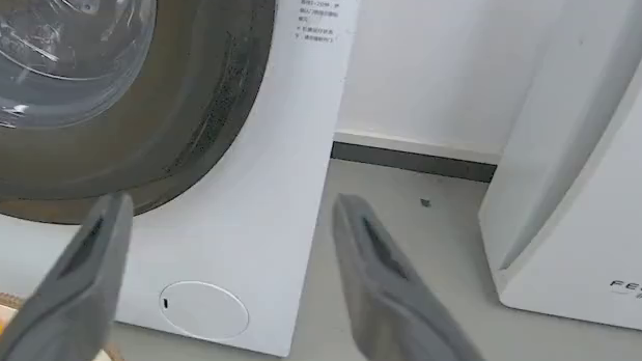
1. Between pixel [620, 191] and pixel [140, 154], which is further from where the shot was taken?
pixel [620, 191]
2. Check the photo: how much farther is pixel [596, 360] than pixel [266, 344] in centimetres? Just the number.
13.1
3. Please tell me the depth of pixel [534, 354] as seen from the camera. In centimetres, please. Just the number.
76.4
